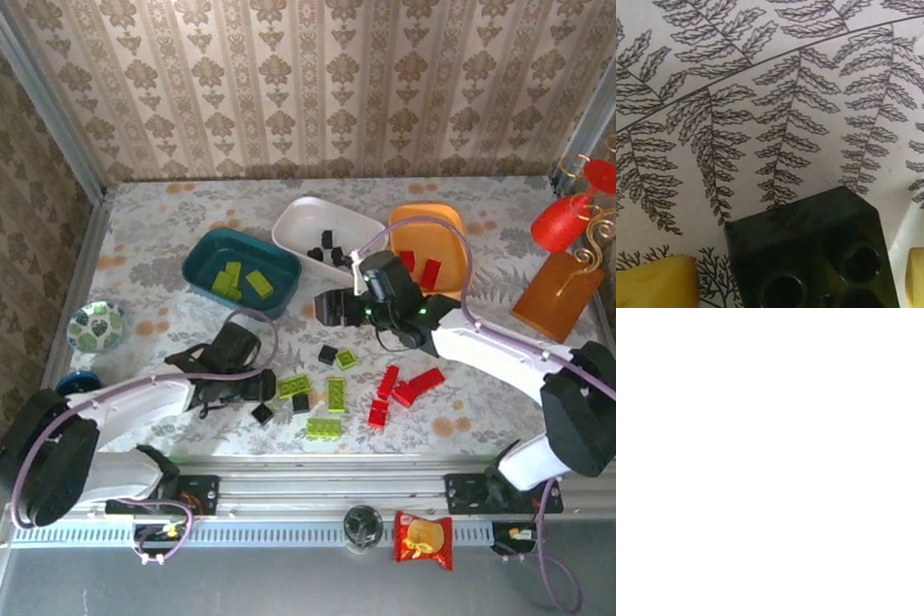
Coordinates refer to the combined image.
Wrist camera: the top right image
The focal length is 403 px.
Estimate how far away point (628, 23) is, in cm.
8.5
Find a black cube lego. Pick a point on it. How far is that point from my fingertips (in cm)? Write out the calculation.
Where the fingertips would meet: at (801, 271), depth ~ 9.4 cm
Black cube lego: at (816, 283), depth ~ 8.1 cm
Forward = object depth - fingertip depth = 8.1 - 9.4 = -1.3 cm
Right of the fingertips ~ 0.3 cm
Down from the fingertips ~ -0.2 cm
Total distance = sqrt(forward**2 + right**2 + down**2) = sqrt((-1.3)**2 + 0.3**2 + (-0.2)**2) = 1.3 cm
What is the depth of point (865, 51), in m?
0.10
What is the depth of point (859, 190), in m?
0.10
